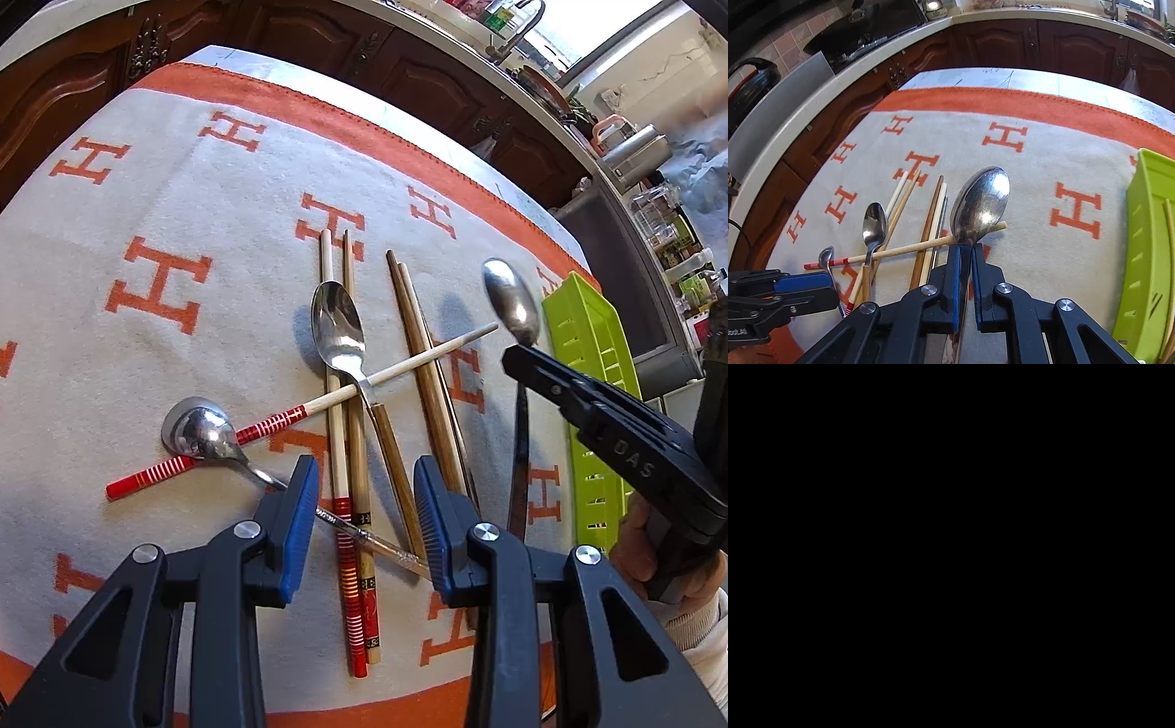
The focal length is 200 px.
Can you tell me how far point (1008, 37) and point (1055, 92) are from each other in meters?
0.58

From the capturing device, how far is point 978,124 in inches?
9.28

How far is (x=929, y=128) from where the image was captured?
26.0 centimetres

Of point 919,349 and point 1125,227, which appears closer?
point 919,349

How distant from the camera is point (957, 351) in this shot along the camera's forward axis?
9.8 cm

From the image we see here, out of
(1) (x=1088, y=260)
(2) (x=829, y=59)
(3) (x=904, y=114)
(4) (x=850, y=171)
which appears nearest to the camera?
(1) (x=1088, y=260)

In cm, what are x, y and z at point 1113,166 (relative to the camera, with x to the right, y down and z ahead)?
(16.0, -2.0, 15.0)

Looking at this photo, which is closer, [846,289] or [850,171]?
[846,289]

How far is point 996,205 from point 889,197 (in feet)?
0.40

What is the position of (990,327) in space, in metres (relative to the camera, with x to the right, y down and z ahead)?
(0.014, 0.055, 0.060)

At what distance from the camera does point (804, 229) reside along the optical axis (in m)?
0.22

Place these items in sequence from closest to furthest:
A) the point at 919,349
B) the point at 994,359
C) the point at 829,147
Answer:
1. the point at 919,349
2. the point at 994,359
3. the point at 829,147

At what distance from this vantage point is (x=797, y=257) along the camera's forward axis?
0.630ft

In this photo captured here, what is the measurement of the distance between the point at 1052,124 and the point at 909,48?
1.812ft

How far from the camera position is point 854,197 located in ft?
0.73

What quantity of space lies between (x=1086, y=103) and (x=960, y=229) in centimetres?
24.8

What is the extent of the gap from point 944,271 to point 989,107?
22.3 centimetres

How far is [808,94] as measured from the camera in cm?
35.9

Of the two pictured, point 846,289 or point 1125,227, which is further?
point 846,289

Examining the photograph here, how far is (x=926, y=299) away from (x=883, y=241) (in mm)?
109

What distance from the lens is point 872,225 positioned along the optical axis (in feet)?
0.55

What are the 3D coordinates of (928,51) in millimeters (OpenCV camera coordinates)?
(-89, -482, 617)

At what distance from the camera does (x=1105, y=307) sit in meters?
0.09
